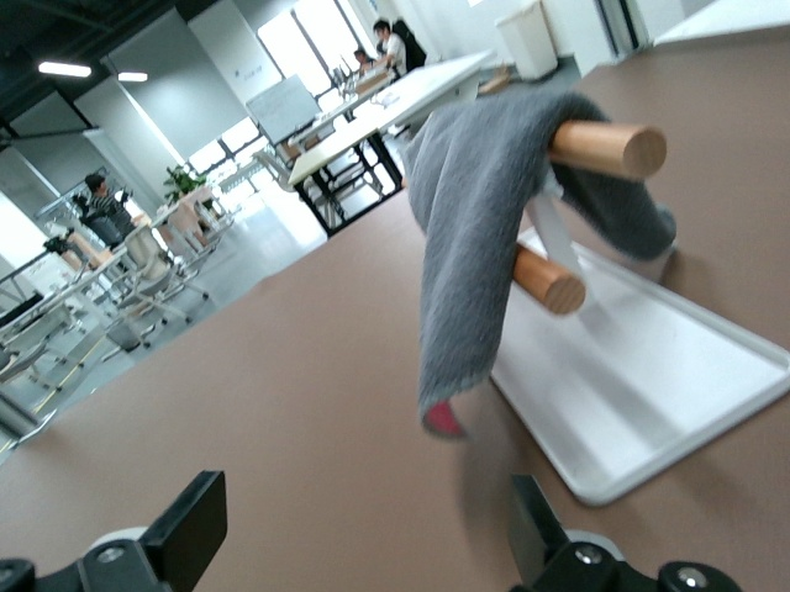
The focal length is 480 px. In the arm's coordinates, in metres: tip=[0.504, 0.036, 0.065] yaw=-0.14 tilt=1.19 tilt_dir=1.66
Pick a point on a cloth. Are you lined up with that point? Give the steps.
Cloth: pixel (475, 160)
Spot straight below the gripper: (471, 589)
Error right in the image ≈ 0.082 m
Error up in the image ≈ 0.091 m
Image right, in the arm's axes = (cos(yaw), sin(yaw)) = (cos(-0.14), sin(-0.14)) = (0.990, -0.140)
Image up, in the arm's axes = (-sin(yaw), cos(yaw)) = (0.140, 0.990)
Move = error right × image right + error up × image up = 0.082 × (0.990, -0.140) + 0.091 × (0.140, 0.990) = (0.094, 0.079) m
Goal = tip + move = (0.504, 0.036) + (0.094, 0.079) = (0.598, 0.115) m
Length of the move = √(0.094² + 0.079²) = 0.123 m
Lined up (within 0.02 m)? 0.123 ≥ 0.02, so no
